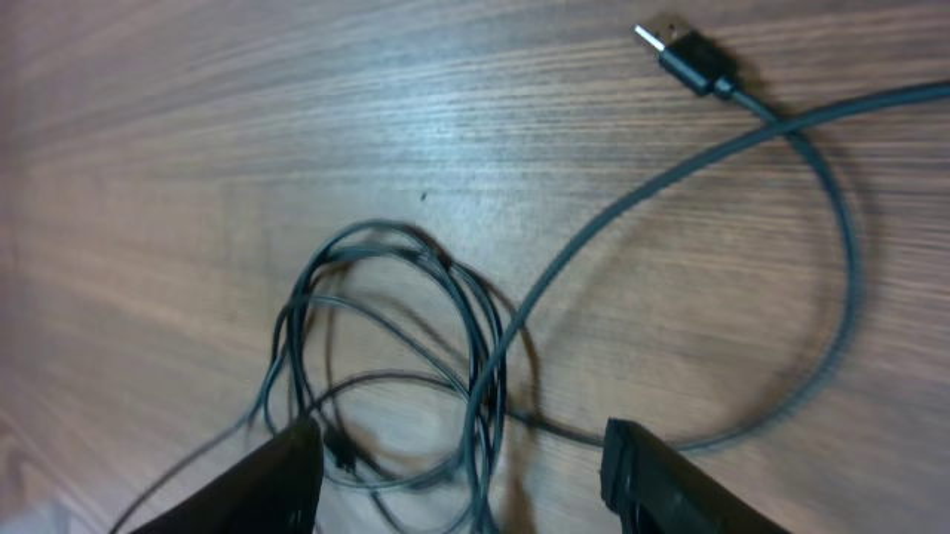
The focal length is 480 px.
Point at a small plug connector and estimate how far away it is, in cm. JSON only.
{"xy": [704, 67], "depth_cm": 13.6}
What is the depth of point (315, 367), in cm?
25.1
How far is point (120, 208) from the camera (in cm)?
34.8
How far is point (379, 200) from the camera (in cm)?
21.7
